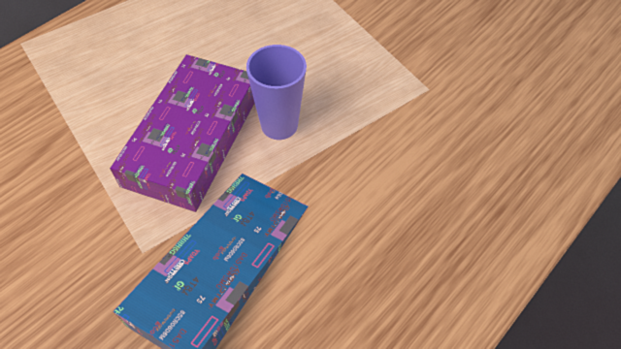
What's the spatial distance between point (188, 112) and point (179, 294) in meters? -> 0.225
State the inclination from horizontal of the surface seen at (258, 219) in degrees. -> 12
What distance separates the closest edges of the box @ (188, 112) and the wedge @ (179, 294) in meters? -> 0.016
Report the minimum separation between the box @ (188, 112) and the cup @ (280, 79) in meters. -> 0.016
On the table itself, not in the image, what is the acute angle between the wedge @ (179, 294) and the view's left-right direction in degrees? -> 61
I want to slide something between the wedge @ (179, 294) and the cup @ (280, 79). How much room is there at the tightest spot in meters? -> 0.061
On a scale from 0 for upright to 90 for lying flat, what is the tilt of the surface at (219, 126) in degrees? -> 89
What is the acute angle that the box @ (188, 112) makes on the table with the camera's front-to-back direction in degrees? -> 18
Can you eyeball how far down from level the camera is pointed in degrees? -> 57
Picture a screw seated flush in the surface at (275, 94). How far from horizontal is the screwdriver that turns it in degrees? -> 6
